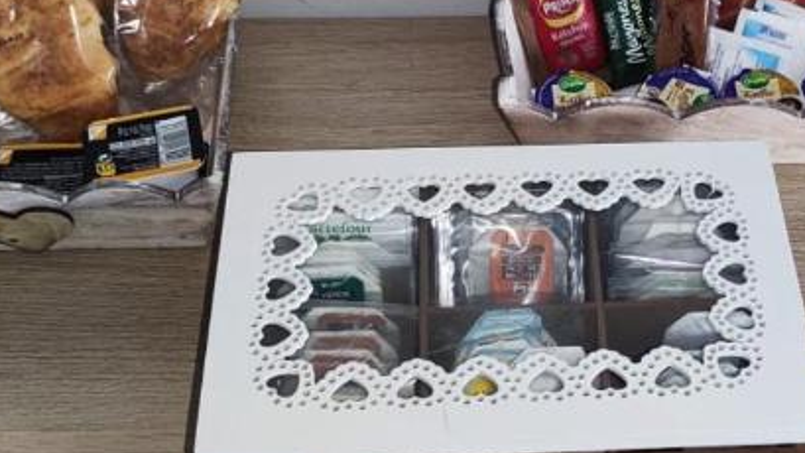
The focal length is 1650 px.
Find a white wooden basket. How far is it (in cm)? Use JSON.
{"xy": [764, 123], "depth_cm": 78.3}
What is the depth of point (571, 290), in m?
0.69
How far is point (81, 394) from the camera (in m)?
0.73
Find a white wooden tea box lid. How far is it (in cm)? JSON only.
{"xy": [512, 416], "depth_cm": 63.5}
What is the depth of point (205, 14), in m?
0.78
